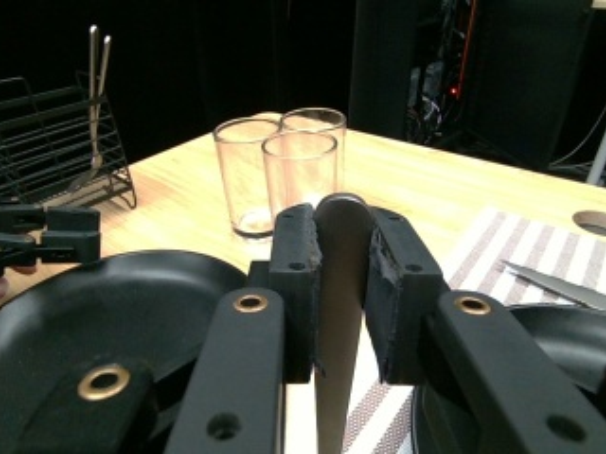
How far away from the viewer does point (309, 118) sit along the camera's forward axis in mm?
410

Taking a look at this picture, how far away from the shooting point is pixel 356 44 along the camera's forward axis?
145.8 centimetres

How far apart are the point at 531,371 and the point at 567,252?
0.385 m

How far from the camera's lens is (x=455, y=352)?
0.064 metres

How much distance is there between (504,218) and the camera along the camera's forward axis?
16.80 inches

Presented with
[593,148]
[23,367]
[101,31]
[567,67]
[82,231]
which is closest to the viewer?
[23,367]

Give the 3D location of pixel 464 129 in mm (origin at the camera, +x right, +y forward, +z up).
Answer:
(793, 2007, 478)

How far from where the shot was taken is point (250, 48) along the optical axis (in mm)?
1519

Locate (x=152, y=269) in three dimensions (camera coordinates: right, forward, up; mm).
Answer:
(-125, 341, -35)

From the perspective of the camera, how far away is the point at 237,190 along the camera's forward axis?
38.2 cm

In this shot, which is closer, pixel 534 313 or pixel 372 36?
pixel 534 313

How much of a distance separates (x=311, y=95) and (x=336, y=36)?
0.780ft

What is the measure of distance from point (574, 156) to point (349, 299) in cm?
209.4

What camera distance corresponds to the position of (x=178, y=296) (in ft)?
1.055

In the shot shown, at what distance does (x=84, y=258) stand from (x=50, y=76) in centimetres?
101.9

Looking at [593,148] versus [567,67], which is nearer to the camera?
[567,67]

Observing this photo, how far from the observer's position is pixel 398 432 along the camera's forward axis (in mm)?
242

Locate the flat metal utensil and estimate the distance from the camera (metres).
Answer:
(338, 313), 0.117 metres
